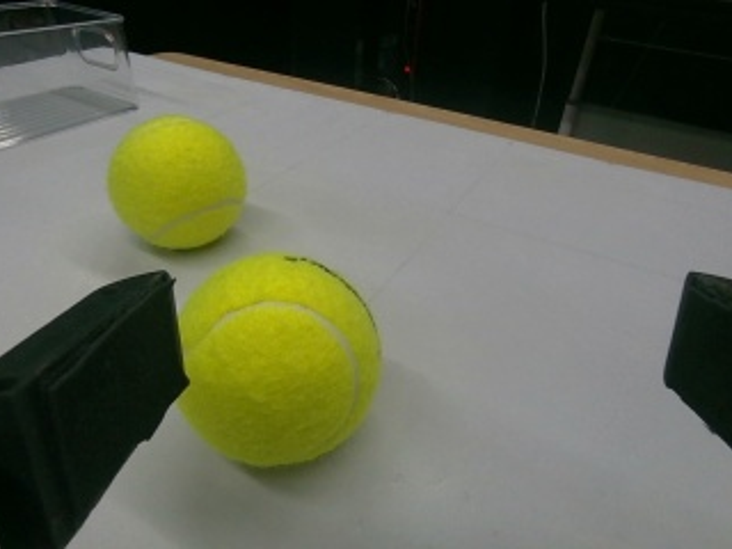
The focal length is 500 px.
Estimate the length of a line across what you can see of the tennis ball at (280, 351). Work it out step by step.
Real span ≈ 6.0 cm
Edges: (280, 255), (280, 463)
Span in pixels = 463 - 255 = 208 px
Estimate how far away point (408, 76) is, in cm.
185.3
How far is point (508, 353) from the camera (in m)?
0.215
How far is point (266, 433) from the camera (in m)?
0.134
